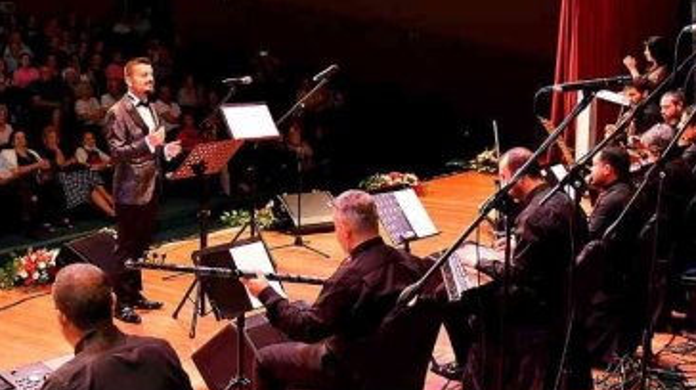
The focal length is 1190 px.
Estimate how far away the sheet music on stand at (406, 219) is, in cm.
580.9
